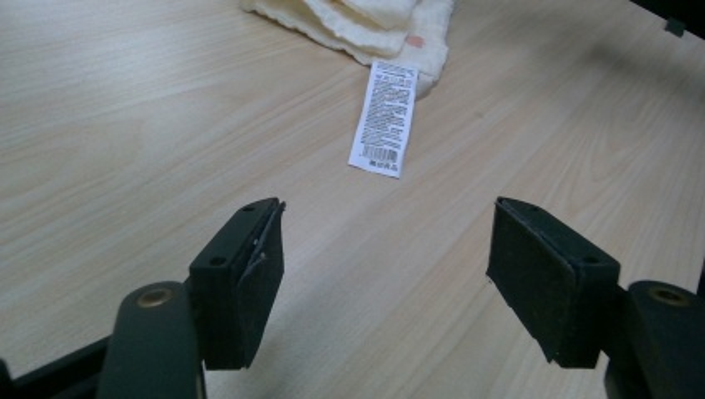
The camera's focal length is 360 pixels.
(1) The white crinkled cloth and the printed care label: which is further from the camera?
Solution: It's the white crinkled cloth.
(2) distance from the printed care label at 388,110 to the white crinkled cloth at 389,30? (in cm)
Solution: The distance is about 9.1 cm.
(3) Quick check: width of the printed care label? (in cm)
Solution: Somewhere near 2.7 cm.
